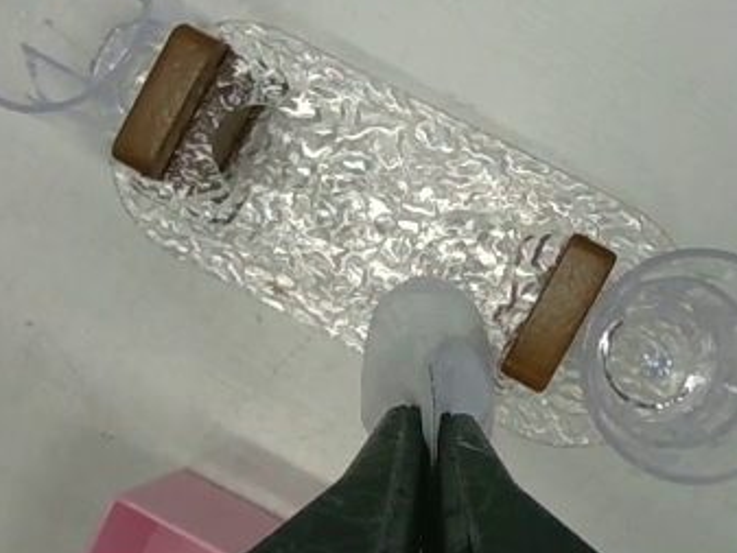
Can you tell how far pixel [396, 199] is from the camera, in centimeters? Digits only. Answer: 40.5
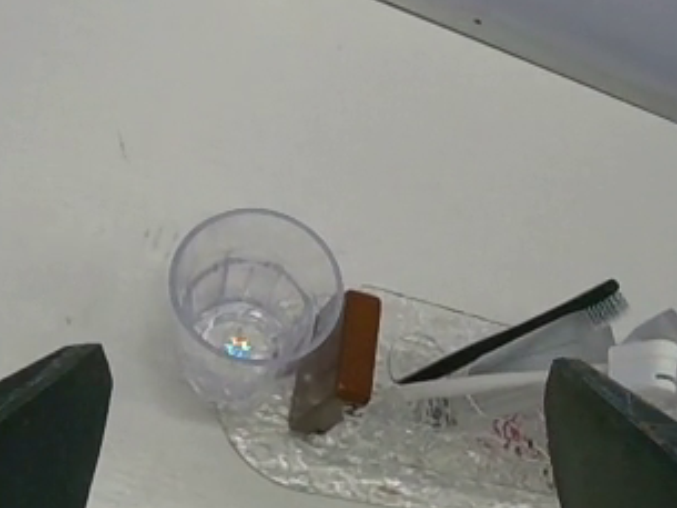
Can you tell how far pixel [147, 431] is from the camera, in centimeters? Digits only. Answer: 46.7
